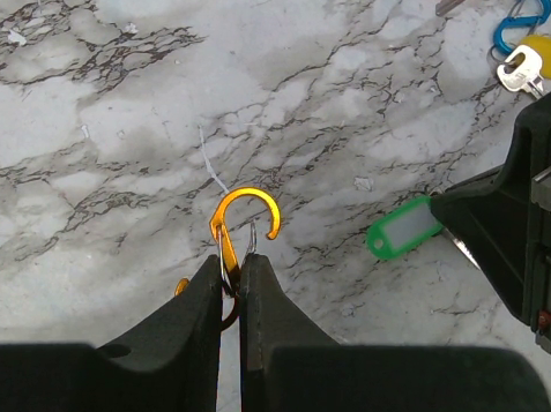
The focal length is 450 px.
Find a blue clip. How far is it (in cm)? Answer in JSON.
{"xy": [513, 21], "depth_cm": 27.3}
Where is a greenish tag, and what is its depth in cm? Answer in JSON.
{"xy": [397, 232], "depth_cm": 24.5}
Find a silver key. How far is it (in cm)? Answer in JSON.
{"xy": [519, 73], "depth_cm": 26.9}
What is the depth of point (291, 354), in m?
0.034
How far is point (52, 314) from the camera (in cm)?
21.0
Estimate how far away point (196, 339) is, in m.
0.082
